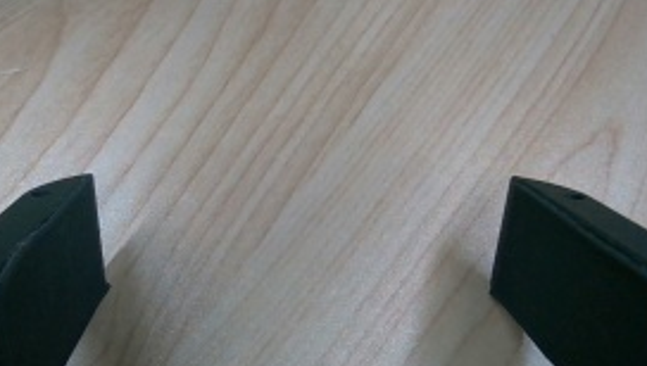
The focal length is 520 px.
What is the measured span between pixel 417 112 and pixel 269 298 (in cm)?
5.6

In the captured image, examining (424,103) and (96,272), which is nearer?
(96,272)

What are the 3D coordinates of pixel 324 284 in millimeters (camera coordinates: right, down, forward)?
(0, 20, 102)

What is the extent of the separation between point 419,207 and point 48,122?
8.5cm

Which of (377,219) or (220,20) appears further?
(220,20)

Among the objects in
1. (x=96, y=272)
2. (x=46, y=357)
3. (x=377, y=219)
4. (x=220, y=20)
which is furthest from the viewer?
(x=220, y=20)

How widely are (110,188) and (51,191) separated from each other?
0.090 feet

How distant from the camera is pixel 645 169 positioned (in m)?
0.124

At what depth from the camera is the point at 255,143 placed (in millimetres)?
115

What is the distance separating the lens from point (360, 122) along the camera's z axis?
0.397 ft

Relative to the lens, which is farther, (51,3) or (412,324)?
(51,3)

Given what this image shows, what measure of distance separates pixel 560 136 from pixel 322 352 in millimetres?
74

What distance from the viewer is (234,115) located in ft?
0.388

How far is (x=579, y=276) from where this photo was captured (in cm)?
7.4

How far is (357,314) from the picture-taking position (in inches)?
3.92

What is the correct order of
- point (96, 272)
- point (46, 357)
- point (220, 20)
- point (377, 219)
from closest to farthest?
point (46, 357) → point (96, 272) → point (377, 219) → point (220, 20)

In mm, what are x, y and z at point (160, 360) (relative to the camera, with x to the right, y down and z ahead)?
(-30, 33, 91)

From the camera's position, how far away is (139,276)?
9.8 centimetres

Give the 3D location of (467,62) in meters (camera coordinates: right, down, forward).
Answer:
(0.035, -0.029, 0.133)

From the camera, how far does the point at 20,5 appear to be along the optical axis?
0.127 meters

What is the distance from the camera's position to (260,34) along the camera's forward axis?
0.428ft

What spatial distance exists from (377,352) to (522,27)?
9.3cm
